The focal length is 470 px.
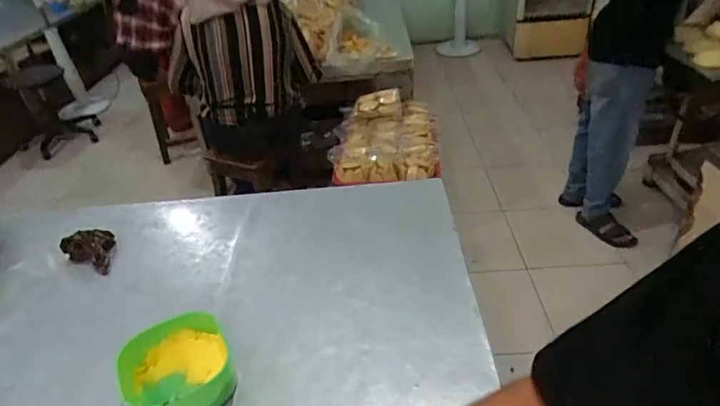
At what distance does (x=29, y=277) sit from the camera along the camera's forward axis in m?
0.76

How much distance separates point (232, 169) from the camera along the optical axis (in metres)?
1.81

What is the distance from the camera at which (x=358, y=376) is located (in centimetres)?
62.2

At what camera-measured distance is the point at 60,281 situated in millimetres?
779

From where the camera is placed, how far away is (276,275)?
0.79 meters

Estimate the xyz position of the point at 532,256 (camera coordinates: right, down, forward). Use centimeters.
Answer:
(68.5, 21.4, 187.9)

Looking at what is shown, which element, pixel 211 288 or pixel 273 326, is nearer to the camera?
pixel 273 326

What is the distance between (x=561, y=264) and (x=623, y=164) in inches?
20.93

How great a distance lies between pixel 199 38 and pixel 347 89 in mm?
655

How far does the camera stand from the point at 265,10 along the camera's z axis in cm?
147.7

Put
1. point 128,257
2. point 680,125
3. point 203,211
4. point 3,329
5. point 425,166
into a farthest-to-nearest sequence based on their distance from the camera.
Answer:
point 680,125, point 425,166, point 203,211, point 128,257, point 3,329

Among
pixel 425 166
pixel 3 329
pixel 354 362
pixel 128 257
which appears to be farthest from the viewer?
pixel 425 166

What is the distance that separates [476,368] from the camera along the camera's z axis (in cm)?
61.4

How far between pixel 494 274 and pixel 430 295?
1217mm

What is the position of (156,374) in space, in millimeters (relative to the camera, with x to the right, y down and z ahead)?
(-272, 230, 632)

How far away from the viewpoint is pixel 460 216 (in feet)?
6.37

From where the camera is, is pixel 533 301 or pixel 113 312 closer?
pixel 113 312

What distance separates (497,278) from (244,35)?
1288mm

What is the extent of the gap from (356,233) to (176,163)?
7.147ft

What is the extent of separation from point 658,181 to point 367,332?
1.87 m

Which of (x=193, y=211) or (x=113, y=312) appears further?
(x=193, y=211)

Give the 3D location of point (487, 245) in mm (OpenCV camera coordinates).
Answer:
(517, 172, 1918)

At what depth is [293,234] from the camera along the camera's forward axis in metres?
0.86
